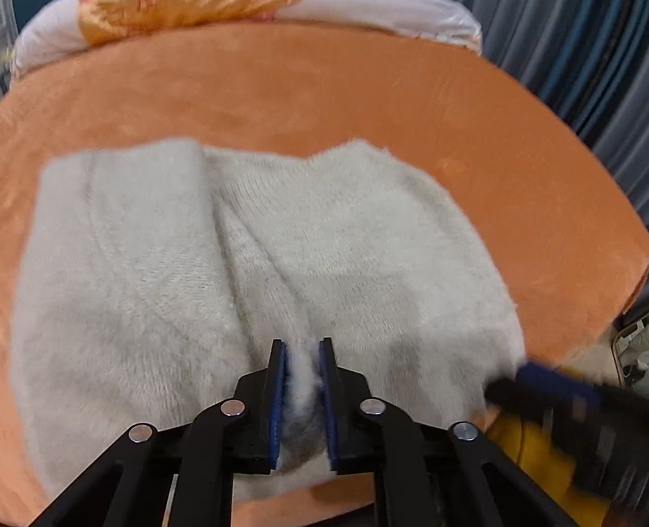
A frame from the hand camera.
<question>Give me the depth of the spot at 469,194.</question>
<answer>approximately 31.8 cm</answer>
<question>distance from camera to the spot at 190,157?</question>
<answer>approximately 18.7 cm</answer>
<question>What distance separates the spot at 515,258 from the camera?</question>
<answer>approximately 27.5 cm</answer>
